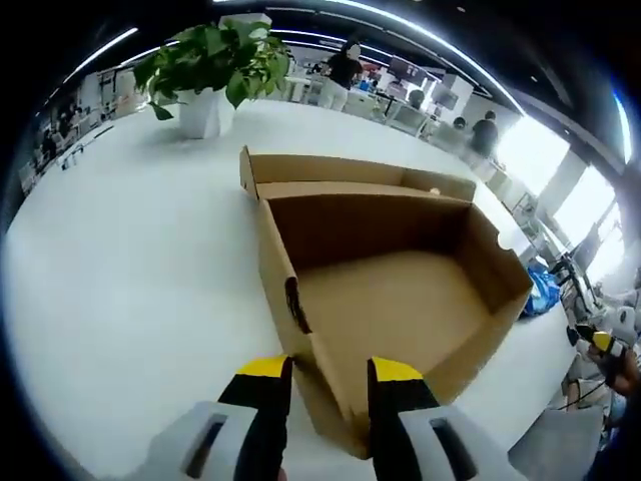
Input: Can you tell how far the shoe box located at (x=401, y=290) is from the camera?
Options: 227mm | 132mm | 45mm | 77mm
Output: 227mm
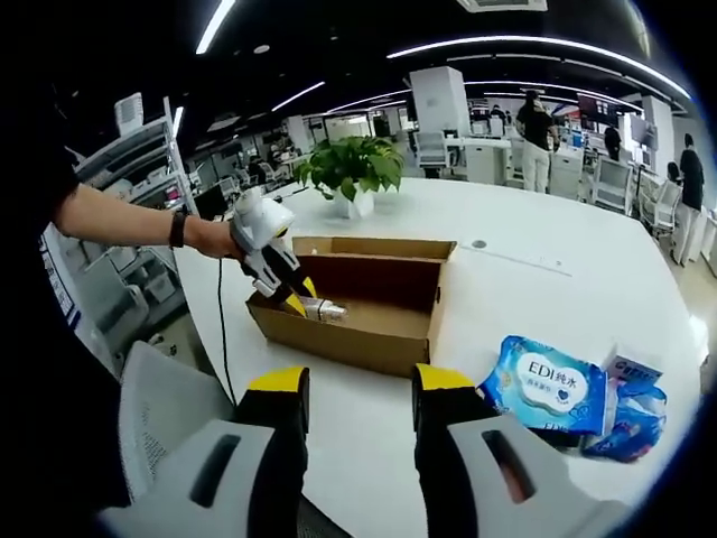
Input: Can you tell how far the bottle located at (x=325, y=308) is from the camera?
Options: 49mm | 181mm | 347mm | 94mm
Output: 347mm
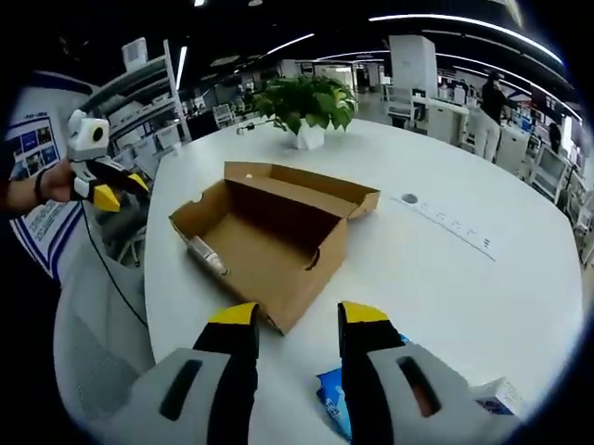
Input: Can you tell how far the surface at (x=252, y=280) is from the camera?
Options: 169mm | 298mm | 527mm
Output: 298mm
